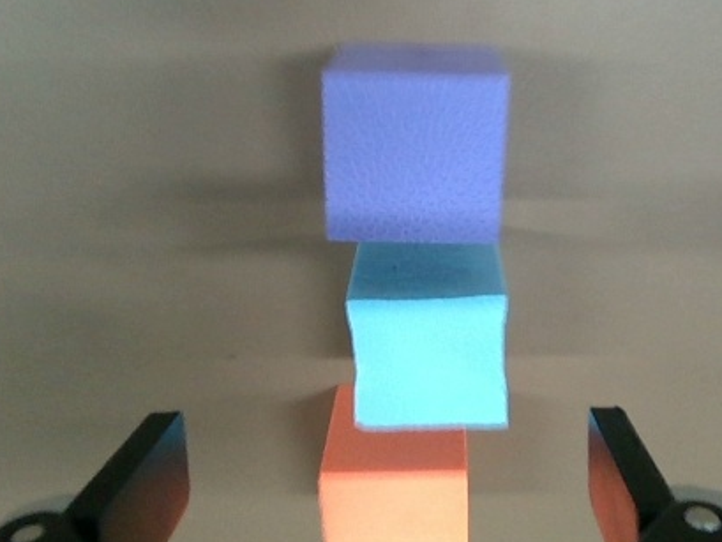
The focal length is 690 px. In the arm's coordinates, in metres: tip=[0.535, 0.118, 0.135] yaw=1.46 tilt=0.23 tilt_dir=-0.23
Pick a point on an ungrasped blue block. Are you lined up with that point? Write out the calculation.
Ungrasped blue block: at (426, 302)
Going straight down, the gripper lands at: (399, 322)
Gap right in the image: about 0.008 m
Gap up in the image: about 0.007 m
Image right, in the arm's axes = (cos(yaw), sin(yaw)) = (cos(1.46), sin(1.46)) = (0.111, 0.994)
Image up, in the arm's axes = (-sin(yaw), cos(yaw)) = (-0.994, 0.111)
Move = gap right * image right + gap up * image up = 0.008 * (0.111, 0.994) + 0.007 * (-0.994, 0.111) = (-0.006, 0.009) m
New position = tip + move = (0.535, 0.118) + (-0.006, 0.009) = (0.529, 0.127) m
Length of the move = sqrt((-0.006)^2 + 0.009^2) = 0.011 m
Lined up (within 0.02 m)? 0.011 < 0.02, so yes
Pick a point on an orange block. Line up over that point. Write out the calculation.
Orange block: at (391, 486)
Going straight down, the gripper lands at: (399, 322)
Gap right in the image: about -0.009 m
Gap up in the image: about -0.101 m
Image right, in the arm's axes = (cos(yaw), sin(yaw)) = (cos(1.46), sin(1.46)) = (0.111, 0.994)
Image up, in the arm's axes = (-sin(yaw), cos(yaw)) = (-0.994, 0.111)
Move = gap right * image right + gap up * image up = -0.009 * (0.111, 0.994) + (-0.101) * (-0.994, 0.111) = (0.099, -0.020) m
New position = tip + move = (0.535, 0.118) + (0.099, -0.020) = (0.634, 0.098) m
Length of the move = sqrt(0.099^2 + (-0.020)^2) = 0.101 m
Lined up already (within 0.02 m)? 0.101 >= 0.02, so no
